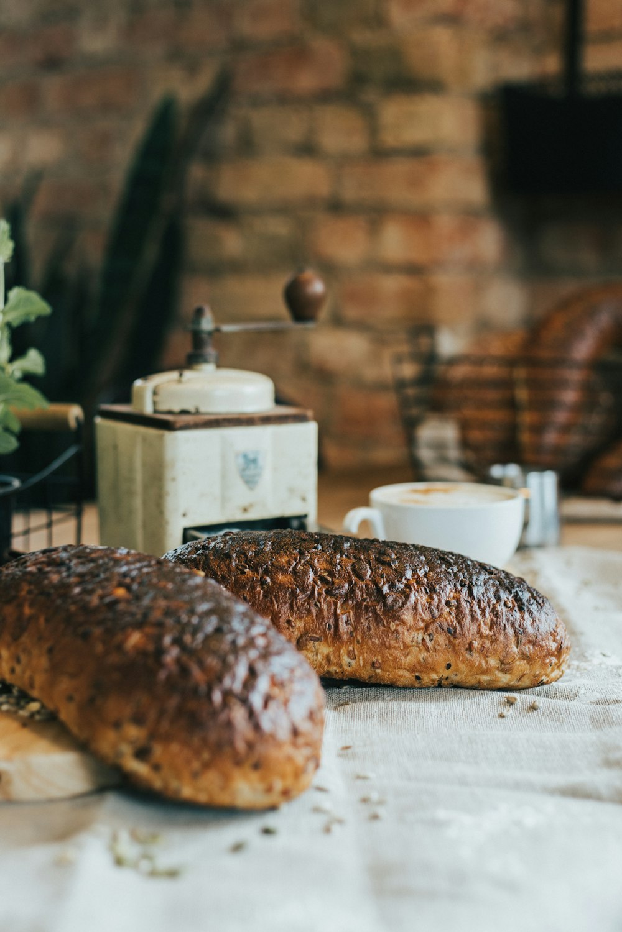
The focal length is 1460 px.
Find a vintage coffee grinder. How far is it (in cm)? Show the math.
Pixel: (208, 445)
Opposite edges: (113, 545), (323, 283)
Span in the image = sqrt((323 - 113)^2 + (545 - 283)^2) = 336 px
Real span: about 22.5 cm
Distance = focal length * real span / span in the image = 1460 * 22.5 / 336 = 97.8 cm
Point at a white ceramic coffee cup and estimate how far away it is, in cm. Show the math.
Pixel: (446, 517)
Opposite edges: (349, 512), (522, 525)
Span in the image = sqrt((522 - 349)^2 + (525 - 512)^2) = 173 px
Real span: about 11.5 cm
Distance = focal length * real span / span in the image = 1460 * 11.5 / 173 = 97.1 cm
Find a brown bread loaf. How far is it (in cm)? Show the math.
Pixel: (390, 609)
Opposite edges: (169, 553), (566, 653)
Span in the image = sqrt((566 - 169)^2 + (653 - 553)^2) = 409 px
Real span: about 23.3 cm
Distance = focal length * real span / span in the image = 1460 * 23.3 / 409 = 83.2 cm
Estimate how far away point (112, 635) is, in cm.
72.5
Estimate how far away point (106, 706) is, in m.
0.70
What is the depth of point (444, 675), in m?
0.83
